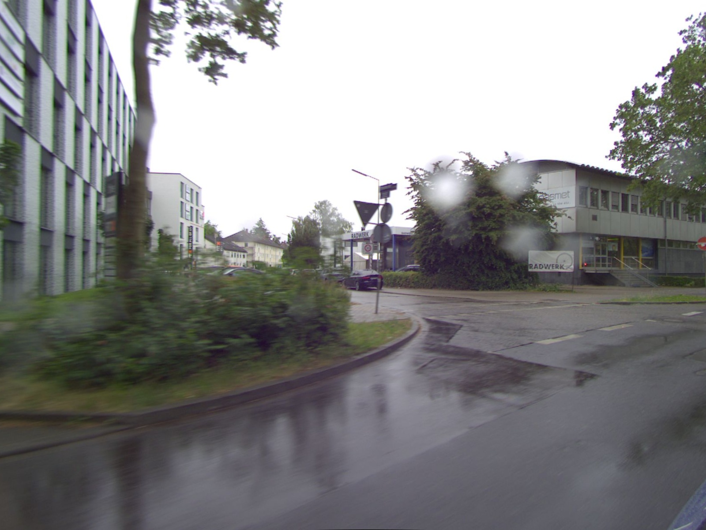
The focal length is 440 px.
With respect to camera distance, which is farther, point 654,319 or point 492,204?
point 492,204

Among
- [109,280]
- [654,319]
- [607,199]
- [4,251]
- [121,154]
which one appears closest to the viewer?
[109,280]

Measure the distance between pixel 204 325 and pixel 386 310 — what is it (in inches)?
321

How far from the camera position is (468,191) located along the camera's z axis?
2406cm

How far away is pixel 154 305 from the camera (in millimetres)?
6078

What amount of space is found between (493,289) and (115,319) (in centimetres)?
2336

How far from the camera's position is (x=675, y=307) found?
48.9ft

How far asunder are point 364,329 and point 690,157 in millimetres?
26383

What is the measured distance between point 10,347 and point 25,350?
14.6 inches

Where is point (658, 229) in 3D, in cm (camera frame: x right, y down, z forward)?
(2716, -301, 3773)

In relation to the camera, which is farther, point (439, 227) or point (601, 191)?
point (601, 191)

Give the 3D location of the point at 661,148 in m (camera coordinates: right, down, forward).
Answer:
(19.02, -6.91, 26.14)

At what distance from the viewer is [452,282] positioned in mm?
27519

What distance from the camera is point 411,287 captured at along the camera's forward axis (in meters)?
30.2

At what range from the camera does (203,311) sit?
619cm

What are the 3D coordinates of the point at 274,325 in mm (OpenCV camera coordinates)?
(-1125, 837, 6357)

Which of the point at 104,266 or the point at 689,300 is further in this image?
the point at 689,300

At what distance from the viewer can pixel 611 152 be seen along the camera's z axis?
26.5m

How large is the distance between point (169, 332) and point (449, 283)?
78.1 ft

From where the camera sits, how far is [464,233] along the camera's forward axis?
25.4 meters

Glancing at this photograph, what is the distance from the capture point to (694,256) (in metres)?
42.2

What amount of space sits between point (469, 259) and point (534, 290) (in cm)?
409

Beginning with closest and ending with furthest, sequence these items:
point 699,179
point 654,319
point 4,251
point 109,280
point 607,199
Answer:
point 109,280
point 654,319
point 4,251
point 699,179
point 607,199
